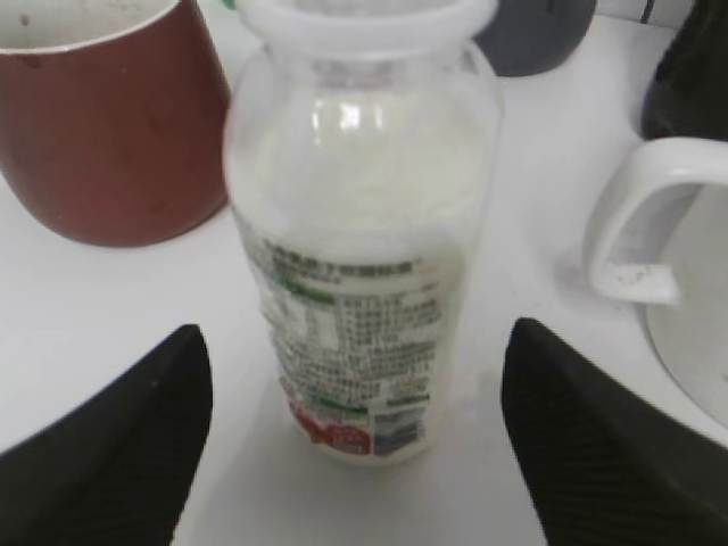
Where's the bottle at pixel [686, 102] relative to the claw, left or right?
Looks like right.

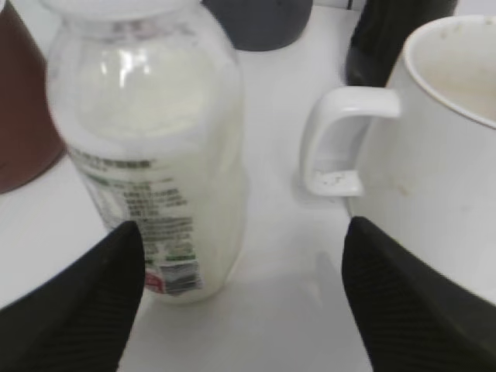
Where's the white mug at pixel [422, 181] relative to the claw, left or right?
Looks like right.

